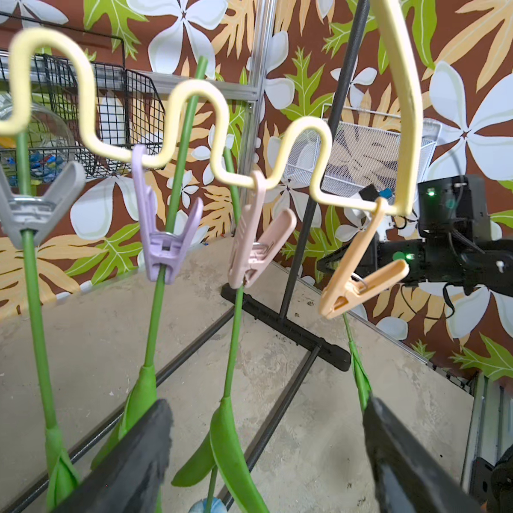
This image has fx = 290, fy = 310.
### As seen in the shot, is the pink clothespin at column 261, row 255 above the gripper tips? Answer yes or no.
Yes

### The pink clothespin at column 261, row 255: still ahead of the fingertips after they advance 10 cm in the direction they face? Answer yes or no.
No

